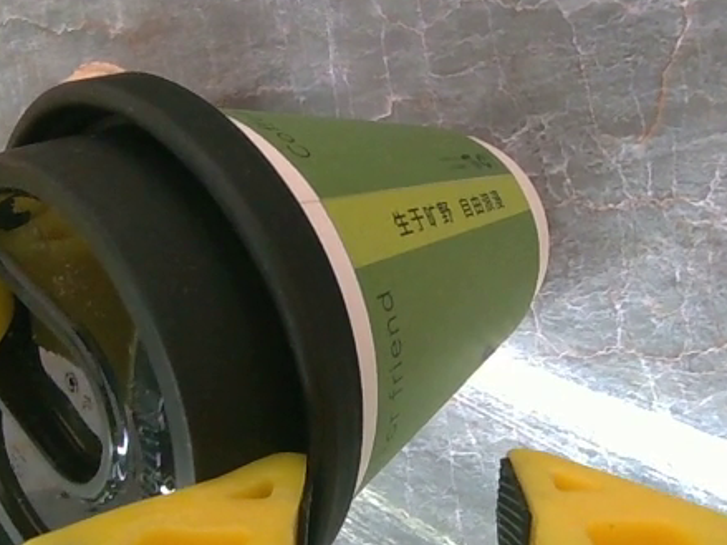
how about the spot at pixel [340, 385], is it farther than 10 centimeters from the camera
nope
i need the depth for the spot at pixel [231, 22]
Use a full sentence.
The spot at pixel [231, 22] appears at a camera distance of 20.6 centimeters.
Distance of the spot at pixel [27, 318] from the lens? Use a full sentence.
From where the picture was taken, the spot at pixel [27, 318] is about 11.9 centimeters away.
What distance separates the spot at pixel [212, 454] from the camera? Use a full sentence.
The spot at pixel [212, 454] appears at a camera distance of 8.3 centimeters.
